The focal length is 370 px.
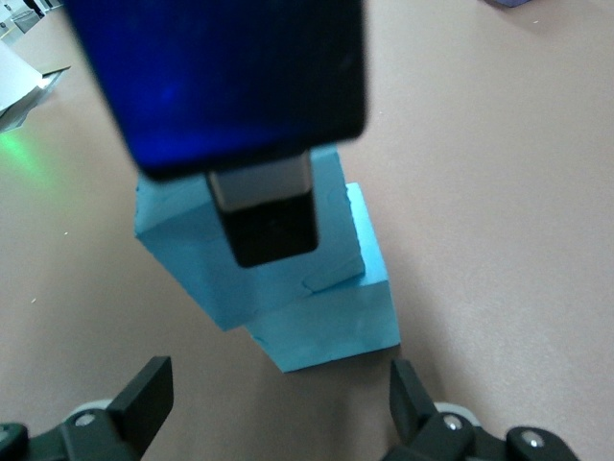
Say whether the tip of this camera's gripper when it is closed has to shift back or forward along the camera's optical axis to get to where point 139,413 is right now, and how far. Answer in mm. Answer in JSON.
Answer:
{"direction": "back", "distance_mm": 43}

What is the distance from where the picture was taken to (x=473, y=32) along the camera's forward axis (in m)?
0.362

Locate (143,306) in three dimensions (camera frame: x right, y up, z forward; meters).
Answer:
(-0.111, -0.050, 0.246)

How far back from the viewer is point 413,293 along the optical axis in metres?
0.202

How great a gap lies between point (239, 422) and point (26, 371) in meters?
0.158

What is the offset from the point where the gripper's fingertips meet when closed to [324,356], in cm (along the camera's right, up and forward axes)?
(1.8, -0.3, 2.2)

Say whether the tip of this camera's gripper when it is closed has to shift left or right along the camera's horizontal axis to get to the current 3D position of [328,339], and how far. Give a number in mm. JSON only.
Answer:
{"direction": "right", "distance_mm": 20}

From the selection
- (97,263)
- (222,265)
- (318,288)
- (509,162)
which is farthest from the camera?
(97,263)

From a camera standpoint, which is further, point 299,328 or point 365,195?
point 365,195

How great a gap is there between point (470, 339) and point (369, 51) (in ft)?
1.065

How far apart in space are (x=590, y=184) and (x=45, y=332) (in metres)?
0.363

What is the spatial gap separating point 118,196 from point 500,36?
38.5 centimetres

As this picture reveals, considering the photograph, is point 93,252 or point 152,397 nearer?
point 152,397

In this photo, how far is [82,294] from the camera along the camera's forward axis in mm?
270

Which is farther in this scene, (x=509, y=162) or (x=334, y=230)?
(x=509, y=162)

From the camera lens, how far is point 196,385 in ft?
0.658

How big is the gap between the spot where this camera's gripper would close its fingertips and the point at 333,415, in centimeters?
3.5

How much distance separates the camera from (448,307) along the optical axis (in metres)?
0.191

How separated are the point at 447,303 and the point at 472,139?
0.135 meters

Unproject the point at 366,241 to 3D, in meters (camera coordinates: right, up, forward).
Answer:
(0.024, -0.004, 0.157)

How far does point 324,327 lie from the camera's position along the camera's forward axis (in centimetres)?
16.6

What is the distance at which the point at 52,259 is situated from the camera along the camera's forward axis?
1.000ft

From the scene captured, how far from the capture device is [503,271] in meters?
0.196

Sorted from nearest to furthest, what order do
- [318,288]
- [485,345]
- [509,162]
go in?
[318,288] < [485,345] < [509,162]

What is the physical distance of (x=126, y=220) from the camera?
12.35 inches

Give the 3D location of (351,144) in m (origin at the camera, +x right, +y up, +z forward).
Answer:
(0.034, 0.070, 0.299)

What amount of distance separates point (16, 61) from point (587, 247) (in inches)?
29.44
